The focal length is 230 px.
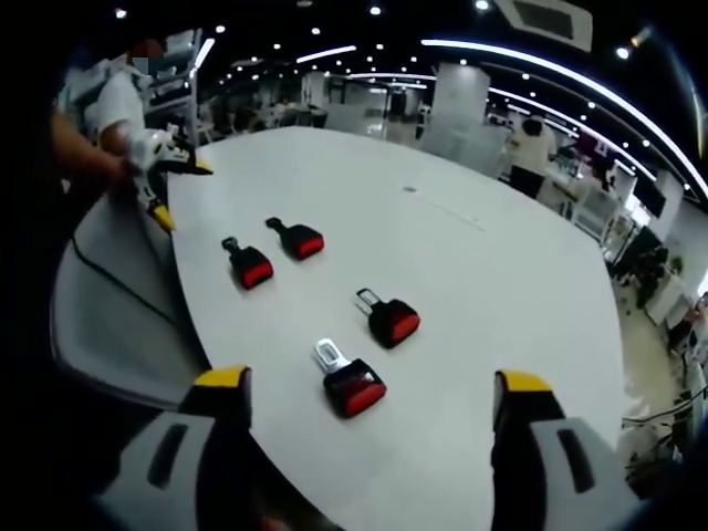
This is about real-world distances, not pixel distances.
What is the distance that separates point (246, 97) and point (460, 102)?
15.213 ft

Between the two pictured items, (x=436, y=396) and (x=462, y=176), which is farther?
(x=462, y=176)

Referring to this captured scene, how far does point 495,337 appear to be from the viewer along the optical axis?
28.4 cm

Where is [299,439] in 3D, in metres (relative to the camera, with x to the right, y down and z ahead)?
(-0.060, 0.163, 0.176)

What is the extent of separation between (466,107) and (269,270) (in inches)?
211.63

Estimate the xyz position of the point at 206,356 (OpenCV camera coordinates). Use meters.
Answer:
(-0.192, 0.106, 0.228)

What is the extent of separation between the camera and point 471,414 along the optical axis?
204mm

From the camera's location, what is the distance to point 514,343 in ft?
0.908

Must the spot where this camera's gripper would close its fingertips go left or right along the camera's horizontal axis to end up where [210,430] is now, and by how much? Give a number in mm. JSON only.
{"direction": "left", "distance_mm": 60}

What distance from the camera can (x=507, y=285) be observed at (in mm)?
370

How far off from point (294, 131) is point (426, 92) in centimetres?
452.3

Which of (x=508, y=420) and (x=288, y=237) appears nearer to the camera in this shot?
(x=508, y=420)

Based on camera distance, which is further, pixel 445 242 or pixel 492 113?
pixel 492 113

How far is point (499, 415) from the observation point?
0.078 metres

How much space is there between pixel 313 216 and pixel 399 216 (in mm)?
191

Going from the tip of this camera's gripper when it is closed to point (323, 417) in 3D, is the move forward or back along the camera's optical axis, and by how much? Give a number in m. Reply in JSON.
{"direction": "forward", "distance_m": 0.072}

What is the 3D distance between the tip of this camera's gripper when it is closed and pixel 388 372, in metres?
0.131

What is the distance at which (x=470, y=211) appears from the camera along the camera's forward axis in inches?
23.18

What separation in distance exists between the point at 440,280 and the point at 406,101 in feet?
18.634

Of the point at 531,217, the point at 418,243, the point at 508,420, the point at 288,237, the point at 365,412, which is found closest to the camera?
the point at 508,420

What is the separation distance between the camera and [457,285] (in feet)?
1.172

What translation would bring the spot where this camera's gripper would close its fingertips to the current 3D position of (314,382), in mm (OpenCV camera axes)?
(-54, 57, 101)

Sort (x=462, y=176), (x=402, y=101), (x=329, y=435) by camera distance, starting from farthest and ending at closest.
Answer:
(x=402, y=101)
(x=462, y=176)
(x=329, y=435)

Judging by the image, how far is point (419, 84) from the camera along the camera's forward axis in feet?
13.604

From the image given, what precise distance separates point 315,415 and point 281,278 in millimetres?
206

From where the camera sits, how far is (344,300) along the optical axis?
316 millimetres

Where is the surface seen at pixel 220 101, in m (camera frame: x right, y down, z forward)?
(-3.025, -3.635, 3.325)
